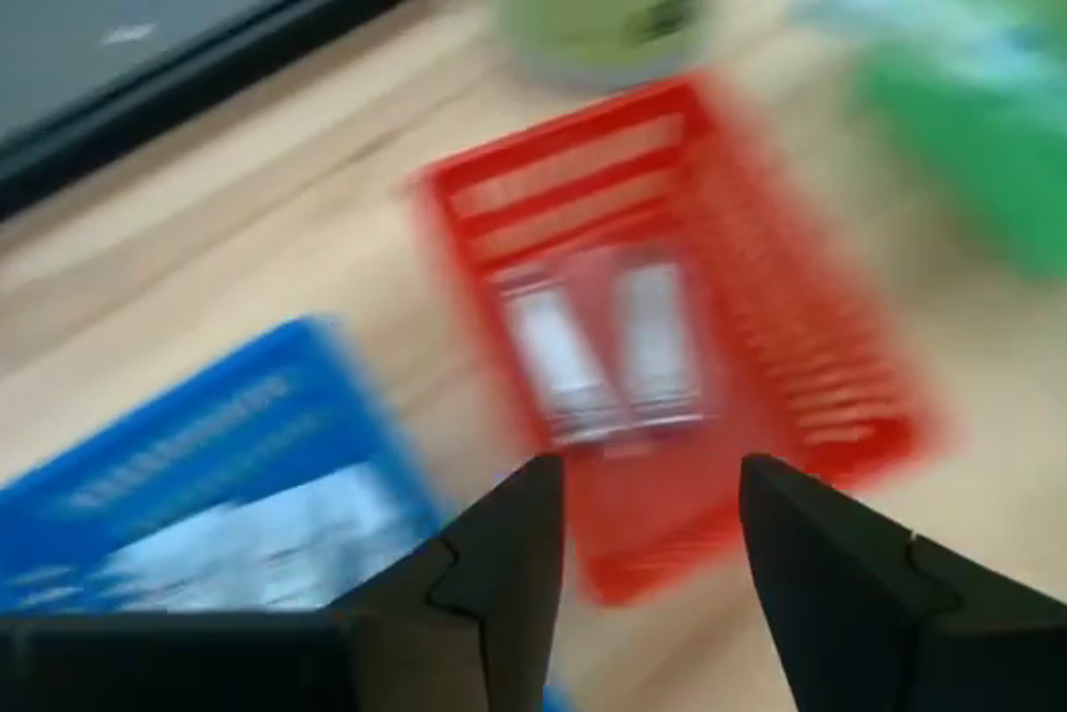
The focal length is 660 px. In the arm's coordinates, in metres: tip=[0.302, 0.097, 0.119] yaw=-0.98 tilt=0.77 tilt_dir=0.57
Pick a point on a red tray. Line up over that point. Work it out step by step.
Red tray: at (643, 170)
Where the gripper would land: (631, 557)
Offset right in the image ≈ 0.010 m
Offset up in the image ≈ 0.148 m
Image right, in the arm's axes = (cos(yaw), sin(yaw)) = (cos(-0.98), sin(-0.98)) = (0.557, -0.830)
Image up, in the arm's axes = (-sin(yaw), cos(yaw)) = (0.830, 0.557)
Move = offset right × image right + offset up × image up = 0.010 × (0.557, -0.830) + 0.148 × (0.830, 0.557) = (0.128, 0.074) m
Target = tip + move = (0.302, 0.097) + (0.128, 0.074) = (0.430, 0.171) m
Length of the move = √(0.128² + 0.074²) = 0.148 m
Lined up before the move (within 0.02 m)? 0.148 ≥ 0.02, so no
